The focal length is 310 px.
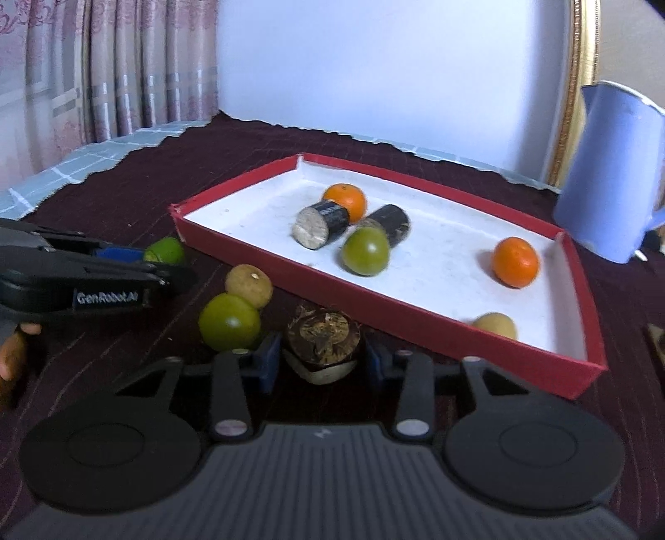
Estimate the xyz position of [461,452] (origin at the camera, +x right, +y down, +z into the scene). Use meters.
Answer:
(0.026, 0.035, 0.047)

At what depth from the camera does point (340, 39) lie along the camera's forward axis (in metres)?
0.772

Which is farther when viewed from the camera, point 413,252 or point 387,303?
point 413,252

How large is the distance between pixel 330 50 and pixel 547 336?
0.974 metres

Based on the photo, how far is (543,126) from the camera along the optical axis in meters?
0.603

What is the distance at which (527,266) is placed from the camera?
0.203 meters

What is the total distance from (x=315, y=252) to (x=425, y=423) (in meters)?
0.198

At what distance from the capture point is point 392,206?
0.247m

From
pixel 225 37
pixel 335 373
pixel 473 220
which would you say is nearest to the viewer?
pixel 335 373

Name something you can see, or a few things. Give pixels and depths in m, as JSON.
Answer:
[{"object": "brown husk", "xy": [323, 334], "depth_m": 0.131}]

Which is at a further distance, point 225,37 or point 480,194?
point 225,37

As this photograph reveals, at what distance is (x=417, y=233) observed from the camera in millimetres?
280

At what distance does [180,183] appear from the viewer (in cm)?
36.4

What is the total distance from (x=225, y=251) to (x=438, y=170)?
386 millimetres

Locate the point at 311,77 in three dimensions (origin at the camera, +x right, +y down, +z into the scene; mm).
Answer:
(-38, -617, 887)

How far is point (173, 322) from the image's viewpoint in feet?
0.576

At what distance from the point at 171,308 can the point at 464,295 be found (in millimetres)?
206

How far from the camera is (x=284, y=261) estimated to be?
0.183 m
